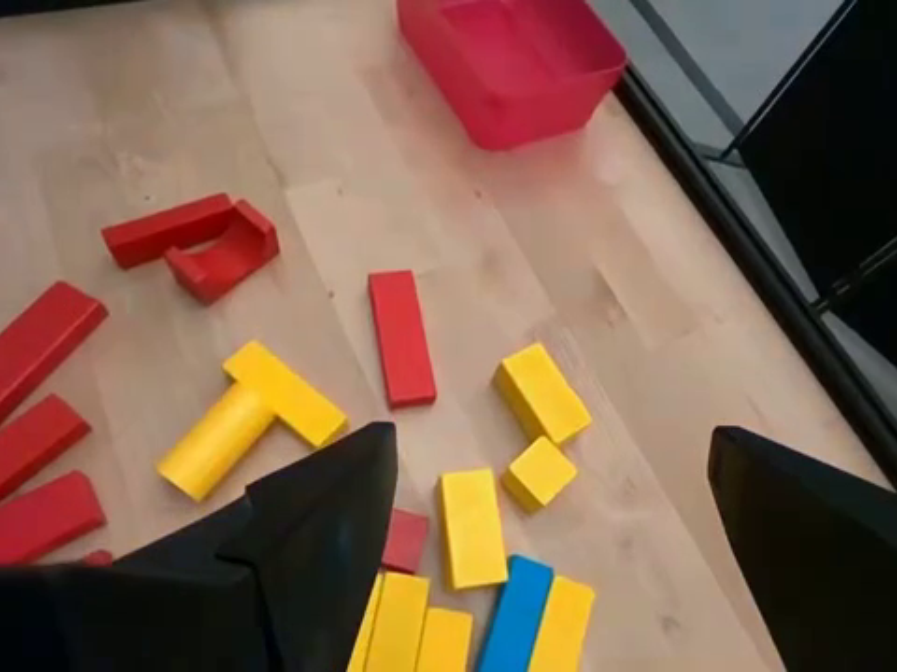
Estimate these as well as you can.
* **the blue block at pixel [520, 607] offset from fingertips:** Left by 0.1 in / down by 7.6 in / forward by 6.1 in.
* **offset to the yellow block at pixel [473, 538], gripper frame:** Left by 1.1 in / down by 6.1 in / forward by 6.6 in.
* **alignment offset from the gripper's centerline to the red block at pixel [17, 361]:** Left by 11.0 in / down by 2.8 in.
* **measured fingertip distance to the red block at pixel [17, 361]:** 13.9 in.
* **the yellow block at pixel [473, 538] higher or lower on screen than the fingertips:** Lower.
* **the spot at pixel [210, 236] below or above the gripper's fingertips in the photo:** Above.
